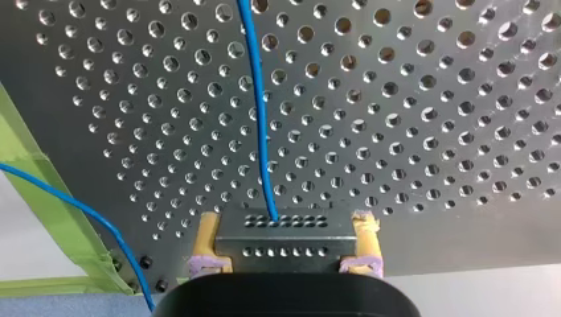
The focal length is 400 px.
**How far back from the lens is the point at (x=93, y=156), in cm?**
It's 27.9 cm away.

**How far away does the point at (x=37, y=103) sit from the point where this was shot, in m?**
About 0.259 m.

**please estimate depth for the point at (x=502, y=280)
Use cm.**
Estimated at 30.0 cm.

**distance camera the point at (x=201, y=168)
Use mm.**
The point at (x=201, y=168) sits about 275 mm away.

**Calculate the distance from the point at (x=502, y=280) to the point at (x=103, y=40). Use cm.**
31.9 cm

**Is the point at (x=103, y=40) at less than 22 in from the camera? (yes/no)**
Yes.

